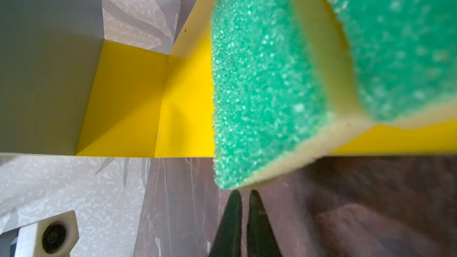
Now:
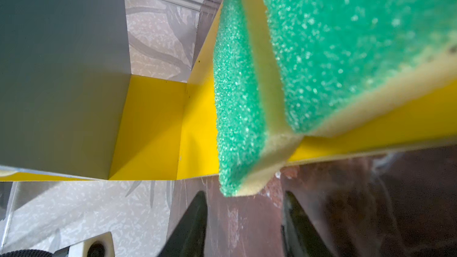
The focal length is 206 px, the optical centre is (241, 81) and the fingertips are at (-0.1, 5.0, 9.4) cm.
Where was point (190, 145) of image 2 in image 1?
[173, 121]
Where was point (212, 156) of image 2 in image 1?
[204, 137]
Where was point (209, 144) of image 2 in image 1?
[202, 121]
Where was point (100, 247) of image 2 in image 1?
[60, 228]
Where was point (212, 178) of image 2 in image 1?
[201, 159]
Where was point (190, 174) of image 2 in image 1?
[172, 153]
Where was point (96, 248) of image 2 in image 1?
[55, 229]
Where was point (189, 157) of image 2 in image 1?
[171, 135]
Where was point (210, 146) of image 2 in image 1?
[204, 124]
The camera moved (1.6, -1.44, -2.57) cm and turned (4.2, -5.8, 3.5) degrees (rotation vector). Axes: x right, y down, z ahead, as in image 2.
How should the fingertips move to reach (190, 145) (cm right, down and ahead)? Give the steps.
Match in image 1: (173, 121)
Lens distortion: small
Corrected for the turn = (173, 121) rotated by (-4.2, 5.8, -3.5) degrees = (197, 139)
Shift in x = 197 − 190 = 7 px, too small to triangulate
Estimated depth ≈ 34.0 cm
Right of the camera ≈ -8.4 cm
Down from the camera ≈ 9.9 cm
From the fingertips = (right, down, depth) − fingertips = (-8.4, 9.9, 34.0) − (-0.1, 5.0, 9.4) = (-8.3, 4.9, 24.6) cm
If I closed now, would that point be between the fingertips? no
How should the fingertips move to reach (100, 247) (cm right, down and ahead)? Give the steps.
Match in image 1: (60, 228)
Lens distortion: small
Corrected for the turn = (60, 228) rotated by (-4.2, 5.8, -3.5) degrees = (95, 249)
Shift in x = 95 − 100 = -5 px, too small to triangulate
Estimated depth ≈ 21.3 cm
Right of the camera ≈ -14.6 cm
Down from the camera ≈ 16.1 cm
From the fingertips = (right, down, depth) − fingertips = (-14.6, 16.1, 21.3) − (-0.1, 5.0, 9.4) = (-14.5, 11.1, 11.9) cm
If I closed now, would that point be between the fingertips? no
